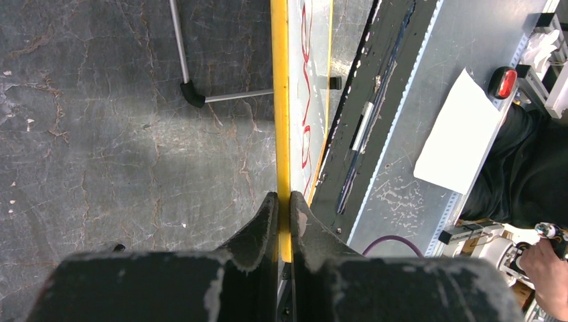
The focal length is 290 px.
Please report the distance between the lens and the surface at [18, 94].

188 millimetres from the camera.

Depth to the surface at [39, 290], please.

Around 235 millimetres.

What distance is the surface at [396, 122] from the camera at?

It's about 446 millimetres away.

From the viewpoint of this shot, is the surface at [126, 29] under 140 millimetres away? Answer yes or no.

No.

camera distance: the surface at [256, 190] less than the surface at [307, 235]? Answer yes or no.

No.

